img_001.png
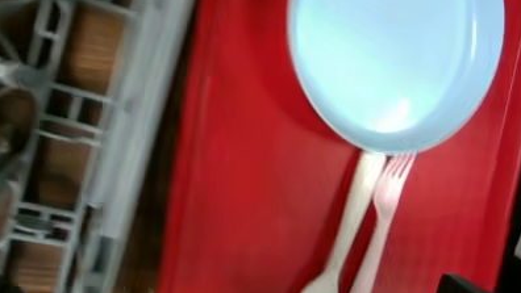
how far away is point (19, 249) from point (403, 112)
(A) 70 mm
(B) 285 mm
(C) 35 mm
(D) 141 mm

B

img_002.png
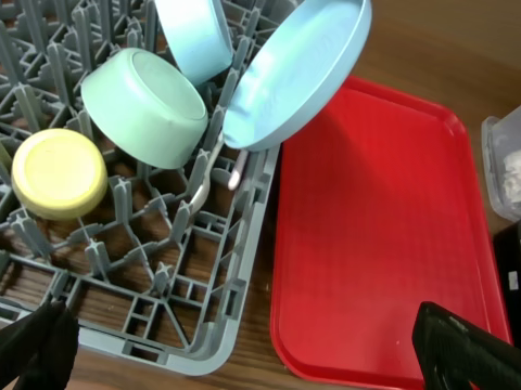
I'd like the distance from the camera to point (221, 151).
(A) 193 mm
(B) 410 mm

B

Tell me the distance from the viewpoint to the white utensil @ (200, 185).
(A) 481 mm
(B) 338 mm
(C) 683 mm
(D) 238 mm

B

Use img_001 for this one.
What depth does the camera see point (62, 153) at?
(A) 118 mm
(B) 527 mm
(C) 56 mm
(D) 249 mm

D

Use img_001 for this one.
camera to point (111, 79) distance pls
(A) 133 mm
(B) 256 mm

B

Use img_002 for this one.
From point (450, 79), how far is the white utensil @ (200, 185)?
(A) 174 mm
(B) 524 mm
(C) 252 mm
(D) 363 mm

B

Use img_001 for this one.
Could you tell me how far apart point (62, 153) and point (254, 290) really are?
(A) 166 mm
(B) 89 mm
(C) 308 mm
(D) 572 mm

A

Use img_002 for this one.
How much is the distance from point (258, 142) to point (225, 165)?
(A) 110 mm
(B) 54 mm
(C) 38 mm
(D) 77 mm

A

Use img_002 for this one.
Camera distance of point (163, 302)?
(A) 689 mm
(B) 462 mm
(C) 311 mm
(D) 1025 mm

C

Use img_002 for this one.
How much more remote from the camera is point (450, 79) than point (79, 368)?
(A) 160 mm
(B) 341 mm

B

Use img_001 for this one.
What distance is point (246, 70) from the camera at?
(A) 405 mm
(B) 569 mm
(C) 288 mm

C

